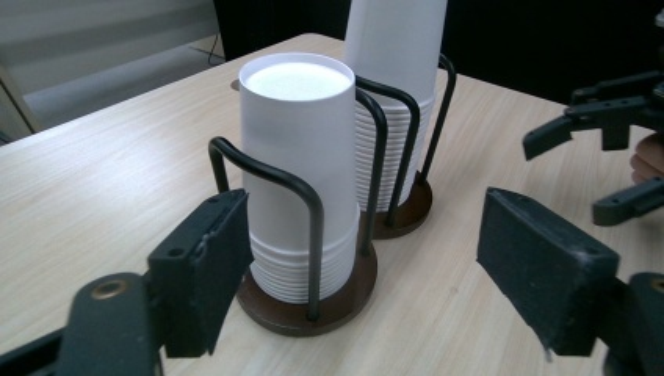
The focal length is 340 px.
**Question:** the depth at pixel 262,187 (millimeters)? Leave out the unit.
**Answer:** 173

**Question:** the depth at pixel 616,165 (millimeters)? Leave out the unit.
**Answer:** 383

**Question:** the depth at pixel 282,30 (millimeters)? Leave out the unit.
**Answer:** 1216

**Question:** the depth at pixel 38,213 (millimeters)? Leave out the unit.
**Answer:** 285

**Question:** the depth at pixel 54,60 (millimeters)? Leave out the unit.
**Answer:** 1239

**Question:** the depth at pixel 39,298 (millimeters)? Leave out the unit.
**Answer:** 229

